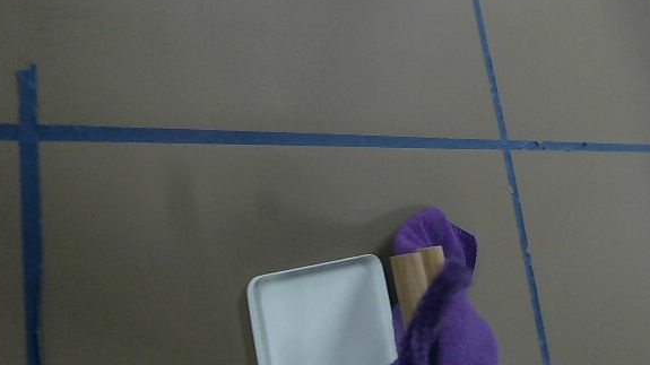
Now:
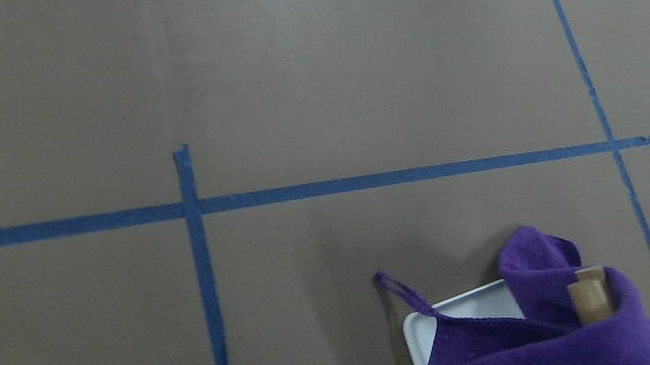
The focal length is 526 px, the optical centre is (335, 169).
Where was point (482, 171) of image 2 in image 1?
[364, 147]
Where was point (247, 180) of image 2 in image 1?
[100, 113]
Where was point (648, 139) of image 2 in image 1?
[541, 145]
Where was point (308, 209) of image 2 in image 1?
[164, 154]
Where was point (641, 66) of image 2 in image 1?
[549, 74]
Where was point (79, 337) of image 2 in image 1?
out of view
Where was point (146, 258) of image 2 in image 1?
out of view
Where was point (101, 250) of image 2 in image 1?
out of view
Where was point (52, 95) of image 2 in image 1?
out of view
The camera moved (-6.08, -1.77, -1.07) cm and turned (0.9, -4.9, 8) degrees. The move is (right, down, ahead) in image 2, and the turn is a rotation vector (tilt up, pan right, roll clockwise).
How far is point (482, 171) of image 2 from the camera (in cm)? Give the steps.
Match in image 1: (364, 147)
Lens distortion: small
With the camera's turn undone = (364, 147) rotated by (-0.9, 4.9, -8) degrees = (406, 148)
Shift in x = 406 - 482 = -76 px
Pixels from centre = 406 - 335 = 71 px
Depth = (focal length * move right - pixels from centre * move ahead) / shift = (526 * (-6.08) - 71 * (-1.07)) / (-76) = (-3198.08 - (-75.97)) / (-76) = -3122.11 / (-76) = 41.1 cm
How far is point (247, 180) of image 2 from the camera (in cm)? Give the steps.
Match in image 1: (100, 113)
Lens distortion: small
With the camera's turn undone = (100, 113) rotated by (-0.9, 4.9, -8) degrees = (148, 152)
Shift in x = 148 - 247 = -99 px
Pixels from centre = 148 - 335 = -187 px
Depth = (focal length * move right - pixels from centre * move ahead) / shift = (526 * (-6.08) - (-187) * (-1.07)) / (-99) = (-3198.08 - 200.09) / (-99) = -3398.17 / (-99) = 34.3 cm
